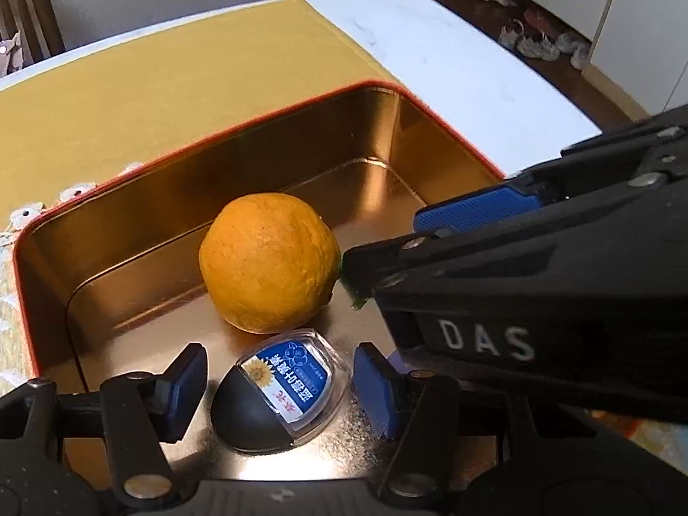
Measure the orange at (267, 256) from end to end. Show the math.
Physical span ≈ 5.1 cm
Edge pixels: (241, 197), (298, 325)
Span in pixels = √((298 − 241)² + (325 − 197)²) = 140 px
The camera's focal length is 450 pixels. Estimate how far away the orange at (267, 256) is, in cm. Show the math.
Depth = focal length × physical span ÷ span in pixels = 450 × 5.1 ÷ 140 = 16.4 cm
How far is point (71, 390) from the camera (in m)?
0.149
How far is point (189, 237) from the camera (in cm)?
21.1
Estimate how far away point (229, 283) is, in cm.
15.6
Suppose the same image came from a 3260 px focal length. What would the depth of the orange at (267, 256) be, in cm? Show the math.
Depth = focal length × physical span ÷ span in pixels = 3260 × 5.1 ÷ 140 = 118.8 cm
